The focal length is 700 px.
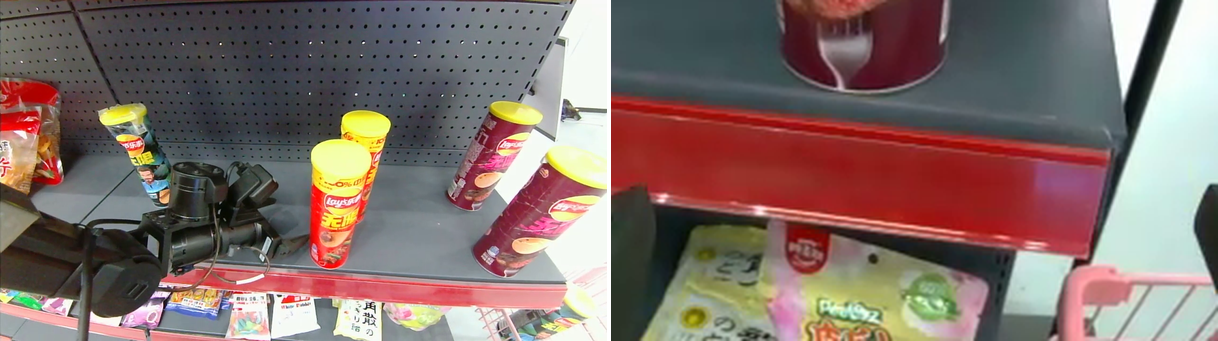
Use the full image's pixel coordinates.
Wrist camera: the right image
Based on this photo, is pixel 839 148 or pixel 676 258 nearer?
pixel 839 148

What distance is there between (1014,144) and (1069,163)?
0.78 inches

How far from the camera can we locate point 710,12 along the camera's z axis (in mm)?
299

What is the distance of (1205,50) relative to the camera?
216.7 centimetres

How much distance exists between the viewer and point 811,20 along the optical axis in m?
0.238

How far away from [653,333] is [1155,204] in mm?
1352

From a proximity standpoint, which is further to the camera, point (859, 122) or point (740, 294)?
point (740, 294)

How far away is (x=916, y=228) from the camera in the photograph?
259 mm

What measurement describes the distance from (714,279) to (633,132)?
1.510 ft

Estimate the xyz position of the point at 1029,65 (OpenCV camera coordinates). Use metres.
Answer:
(0.044, -0.039, 0.277)

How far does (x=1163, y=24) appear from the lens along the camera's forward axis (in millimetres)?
759

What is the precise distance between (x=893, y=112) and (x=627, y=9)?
0.131m

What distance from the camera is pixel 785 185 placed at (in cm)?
25.8

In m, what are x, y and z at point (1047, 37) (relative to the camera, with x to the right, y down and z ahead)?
(0.053, -0.053, 0.293)

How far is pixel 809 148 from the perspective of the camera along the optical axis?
0.252 metres

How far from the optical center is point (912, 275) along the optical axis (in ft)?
1.643

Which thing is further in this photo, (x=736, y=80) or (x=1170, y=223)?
(x=1170, y=223)
